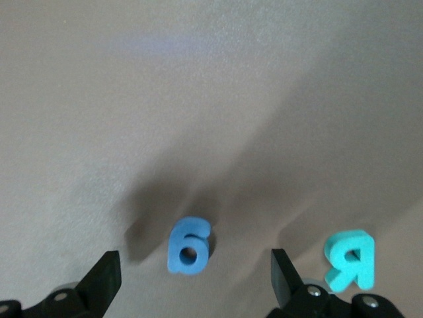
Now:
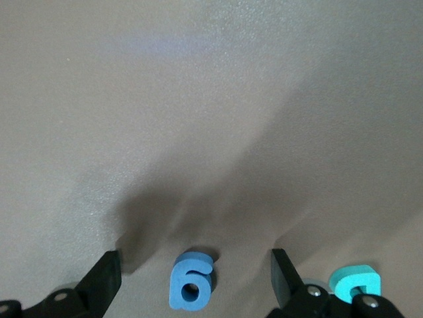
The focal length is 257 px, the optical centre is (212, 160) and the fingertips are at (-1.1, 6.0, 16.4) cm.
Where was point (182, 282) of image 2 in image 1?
[180, 246]
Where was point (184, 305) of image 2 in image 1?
[182, 269]
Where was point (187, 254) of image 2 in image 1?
[185, 219]
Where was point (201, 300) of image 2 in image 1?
[199, 264]
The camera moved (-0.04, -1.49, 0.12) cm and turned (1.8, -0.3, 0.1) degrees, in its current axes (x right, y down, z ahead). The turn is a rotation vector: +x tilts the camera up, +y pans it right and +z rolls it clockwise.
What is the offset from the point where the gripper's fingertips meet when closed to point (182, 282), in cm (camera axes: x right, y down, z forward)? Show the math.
Match in image 1: (180, 246)
Lens distortion: small
Without the rotation = (180, 246) rotated by (-1.8, 0.3, -0.1) degrees = (181, 255)
Shift in y = 255 - 282 = -27 px
Pixels from centre = 255 - 160 = 95 px
Depth = (focal length · move down - pixels from centre · move ahead) / shift = (257 · (-1.49) - 95 · 0.12) / (-27) = (-382.93 - 11.4) / (-27) = -394.33 / (-27) = 14.6 cm
Right of the camera = (x - centre x) · depth / focal length = (182 - 212) · 14.6 / 257 = -1.7 cm
Down from the camera = (y - centre y) · depth / focal length = (282 - 160) · 14.6 / 257 = 6.9 cm
Offset = (right, down, depth) - fingertips = (-1.7, 6.9, 14.6) - (-1.1, 6.0, 16.4) = (-0.6, 0.9, -1.8) cm
Between the fingers? yes
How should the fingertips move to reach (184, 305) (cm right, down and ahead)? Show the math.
Match in image 1: (182, 269)
Lens distortion: small
Without the rotation = (182, 269) rotated by (-1.8, 0.3, -0.1) degrees = (183, 279)
Shift in y = 279 - 305 = -26 px
Pixels from centre = 279 - 160 = 119 px
Depth = (focal length · move down - pixels from centre · move ahead) / shift = (257 · (-1.49) - 119 · 0.12) / (-26) = (-382.93 - 14.28) / (-26) = -397.21 / (-26) = 15.3 cm
Right of the camera ≈ -1.7 cm
Down from the camera ≈ 8.8 cm
Offset = (right, down, depth) - fingertips = (-1.7, 8.8, 15.3) - (-1.1, 6.0, 16.4) = (-0.6, 2.8, -1.1) cm
Between the fingers? no
